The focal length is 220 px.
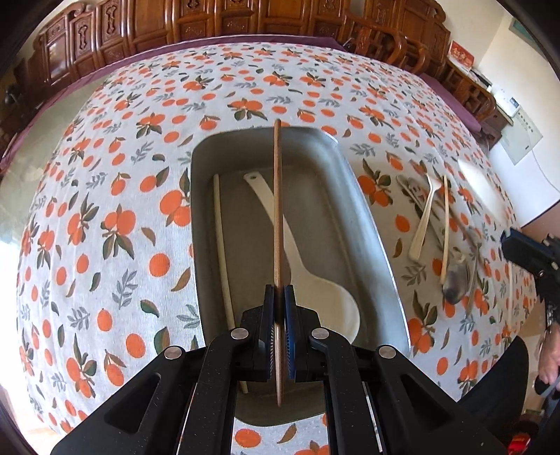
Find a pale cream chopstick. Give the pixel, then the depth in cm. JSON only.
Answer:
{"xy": [222, 245], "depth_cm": 17.3}

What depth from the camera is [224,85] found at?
278 mm

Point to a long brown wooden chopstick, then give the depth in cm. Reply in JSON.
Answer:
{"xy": [278, 217], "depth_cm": 14.3}

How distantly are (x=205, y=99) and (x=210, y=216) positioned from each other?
0.694ft

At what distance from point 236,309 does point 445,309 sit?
0.219 meters

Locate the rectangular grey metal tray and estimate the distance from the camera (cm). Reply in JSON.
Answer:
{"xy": [354, 195], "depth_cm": 15.9}

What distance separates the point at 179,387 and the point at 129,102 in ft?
1.389

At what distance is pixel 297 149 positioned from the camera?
0.630ft

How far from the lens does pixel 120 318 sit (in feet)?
0.462

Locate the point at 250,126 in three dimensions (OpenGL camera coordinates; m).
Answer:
(-0.036, 0.137, -0.239)

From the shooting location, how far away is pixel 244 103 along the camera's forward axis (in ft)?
0.853

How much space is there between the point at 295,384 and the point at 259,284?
8.8cm

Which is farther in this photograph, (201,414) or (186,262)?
(186,262)

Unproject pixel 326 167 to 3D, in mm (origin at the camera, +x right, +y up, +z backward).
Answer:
(45, 68, -194)

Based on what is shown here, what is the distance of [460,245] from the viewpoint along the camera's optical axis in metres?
0.212

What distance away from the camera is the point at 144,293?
15.3 cm

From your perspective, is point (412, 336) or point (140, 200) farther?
point (140, 200)

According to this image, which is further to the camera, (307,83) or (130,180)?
(307,83)

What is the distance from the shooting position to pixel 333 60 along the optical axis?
38.1 centimetres

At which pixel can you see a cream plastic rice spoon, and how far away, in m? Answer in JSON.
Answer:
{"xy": [308, 280], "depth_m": 0.159}

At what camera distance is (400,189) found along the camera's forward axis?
0.754 ft
